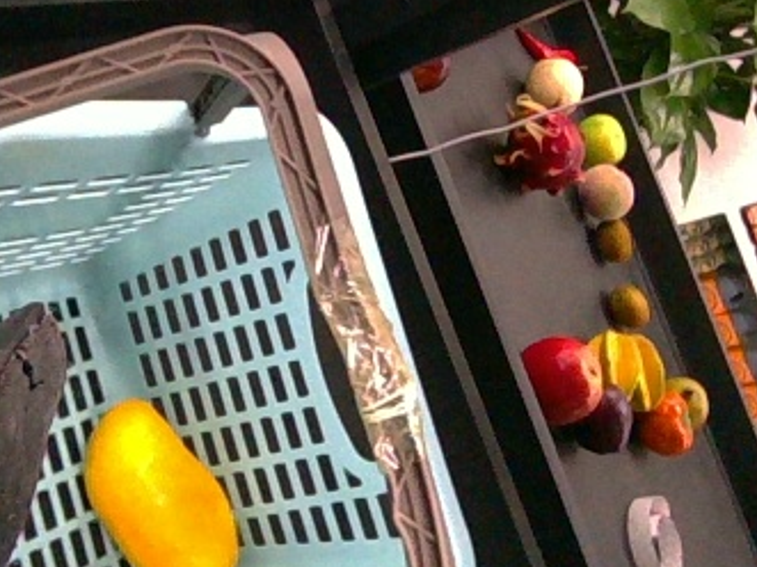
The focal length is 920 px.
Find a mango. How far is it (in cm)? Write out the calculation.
Pixel: (158, 501)
Edges: (113, 541), (212, 472)
Size in the image = sqrt((212 - 113)^2 + (541 - 472)^2) = 121 px
True size ≈ 6.6 cm
Distance from the camera = focal length * true size / size in the image = 920 * 6.6 / 121 = 50.2 cm
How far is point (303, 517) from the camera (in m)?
0.533
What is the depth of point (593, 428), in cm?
107.3
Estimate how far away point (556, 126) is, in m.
1.158
